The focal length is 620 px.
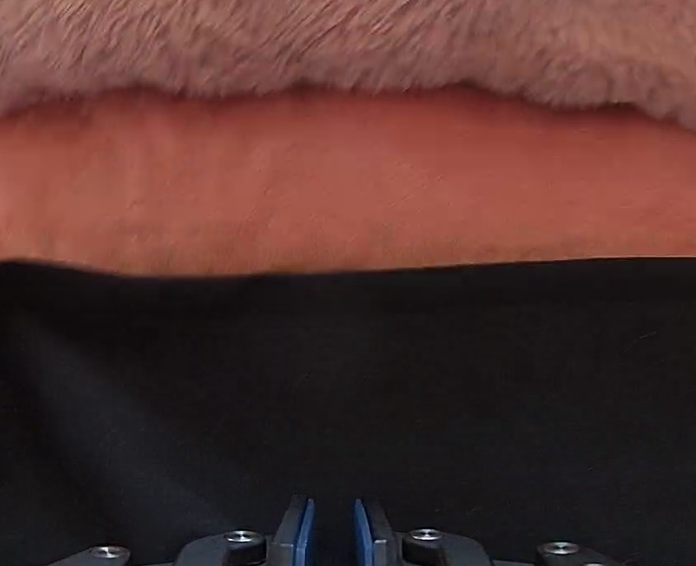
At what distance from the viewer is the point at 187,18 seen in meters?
0.239

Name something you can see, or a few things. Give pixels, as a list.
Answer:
- orange blanket (331,200)

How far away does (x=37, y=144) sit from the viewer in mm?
284

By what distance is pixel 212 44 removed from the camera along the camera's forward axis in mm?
245

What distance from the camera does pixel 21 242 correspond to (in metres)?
0.276

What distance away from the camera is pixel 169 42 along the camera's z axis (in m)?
0.246

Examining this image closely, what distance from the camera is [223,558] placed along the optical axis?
0.092 m

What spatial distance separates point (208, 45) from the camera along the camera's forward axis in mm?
245
